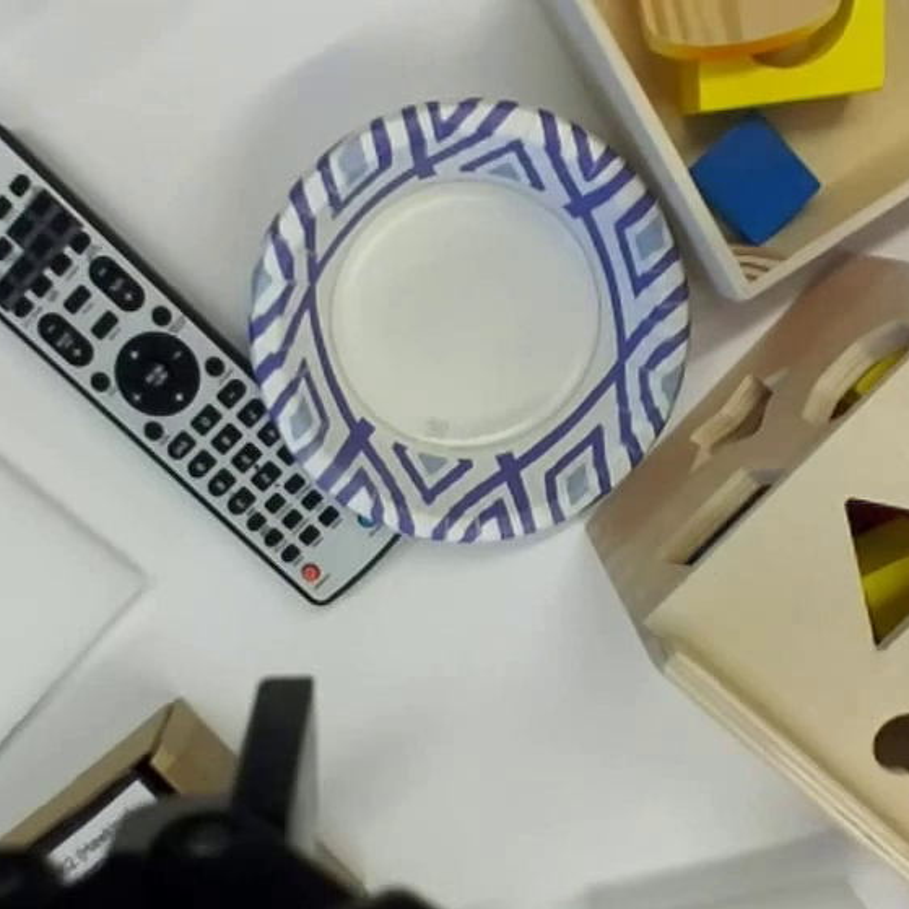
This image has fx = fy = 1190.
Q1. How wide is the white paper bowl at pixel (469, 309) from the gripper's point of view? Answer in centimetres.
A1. 14.8cm.

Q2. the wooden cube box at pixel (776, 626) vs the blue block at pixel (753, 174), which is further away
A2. The blue block.

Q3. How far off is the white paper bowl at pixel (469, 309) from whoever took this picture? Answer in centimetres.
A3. 42.7cm.

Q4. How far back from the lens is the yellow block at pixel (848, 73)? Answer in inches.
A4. 15.2in.

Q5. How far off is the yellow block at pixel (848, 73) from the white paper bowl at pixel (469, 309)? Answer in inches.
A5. 5.7in.

